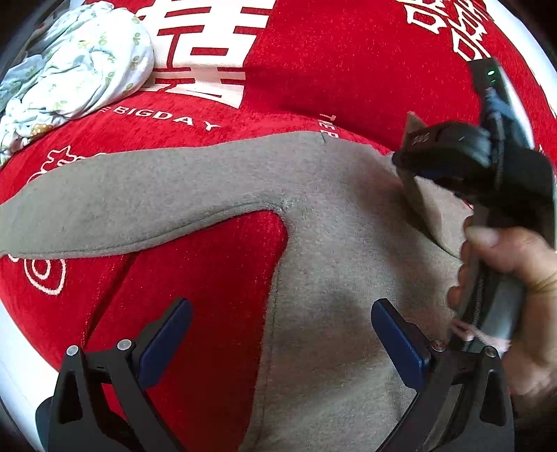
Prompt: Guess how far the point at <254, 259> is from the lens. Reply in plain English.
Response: 154 mm.

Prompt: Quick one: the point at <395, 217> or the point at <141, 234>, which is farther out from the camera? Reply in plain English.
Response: Farther: the point at <395, 217>

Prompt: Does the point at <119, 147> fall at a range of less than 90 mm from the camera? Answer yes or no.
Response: No

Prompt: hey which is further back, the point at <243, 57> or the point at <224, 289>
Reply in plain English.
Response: The point at <243, 57>, it's more distant.

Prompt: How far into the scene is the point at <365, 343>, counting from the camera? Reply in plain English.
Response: I'd say 124 mm.

